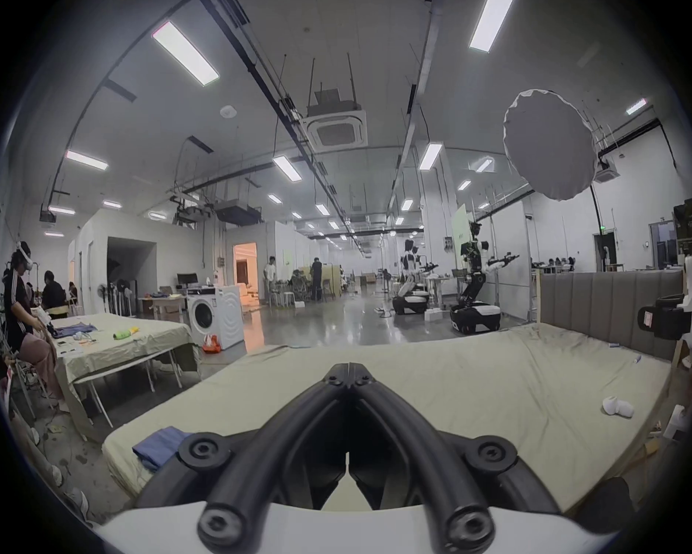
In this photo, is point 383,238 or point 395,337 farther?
point 383,238

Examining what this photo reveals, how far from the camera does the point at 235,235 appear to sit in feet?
24.378

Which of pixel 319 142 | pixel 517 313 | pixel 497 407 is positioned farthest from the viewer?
pixel 319 142

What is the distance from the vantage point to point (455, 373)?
0.721 m

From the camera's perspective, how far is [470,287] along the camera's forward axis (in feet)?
8.568

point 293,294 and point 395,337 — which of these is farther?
point 293,294

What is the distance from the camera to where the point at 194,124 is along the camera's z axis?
3690 mm

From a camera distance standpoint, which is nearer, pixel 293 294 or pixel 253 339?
pixel 253 339

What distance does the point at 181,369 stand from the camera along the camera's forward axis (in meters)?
1.415

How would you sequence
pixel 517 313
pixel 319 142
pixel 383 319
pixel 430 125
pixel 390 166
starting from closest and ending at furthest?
pixel 517 313, pixel 319 142, pixel 383 319, pixel 430 125, pixel 390 166

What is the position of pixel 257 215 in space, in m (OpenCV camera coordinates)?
(-3.287, -2.277, 7.090)

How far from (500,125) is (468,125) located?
1.112m

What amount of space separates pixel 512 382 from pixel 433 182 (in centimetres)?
696.6

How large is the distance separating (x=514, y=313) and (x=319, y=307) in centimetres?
482.4

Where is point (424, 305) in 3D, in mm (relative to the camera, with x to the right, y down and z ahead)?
(1601, 578, 4056)

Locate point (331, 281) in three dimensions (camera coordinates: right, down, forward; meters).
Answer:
(-0.513, 0.156, 7.652)

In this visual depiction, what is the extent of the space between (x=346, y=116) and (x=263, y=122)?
11.177ft

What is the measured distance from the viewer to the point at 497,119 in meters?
3.918

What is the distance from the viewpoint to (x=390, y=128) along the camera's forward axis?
522.8cm

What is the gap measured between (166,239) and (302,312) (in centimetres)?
530.2

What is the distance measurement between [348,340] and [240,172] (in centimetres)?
491.1

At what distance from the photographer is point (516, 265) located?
8.243 ft

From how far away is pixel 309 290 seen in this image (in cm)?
733.2
